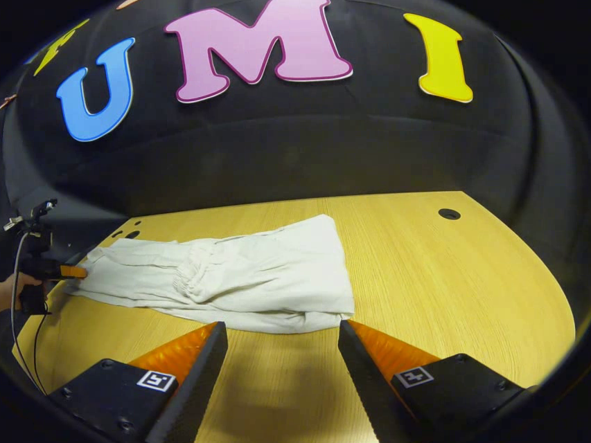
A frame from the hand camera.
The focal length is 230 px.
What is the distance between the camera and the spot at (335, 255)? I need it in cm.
36.4
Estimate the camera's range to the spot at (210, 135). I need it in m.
0.465
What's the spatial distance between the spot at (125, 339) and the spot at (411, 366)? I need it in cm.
40.2
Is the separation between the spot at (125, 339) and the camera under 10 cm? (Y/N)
N
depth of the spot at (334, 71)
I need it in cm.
35.8
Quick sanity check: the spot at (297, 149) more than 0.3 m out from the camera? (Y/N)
Y
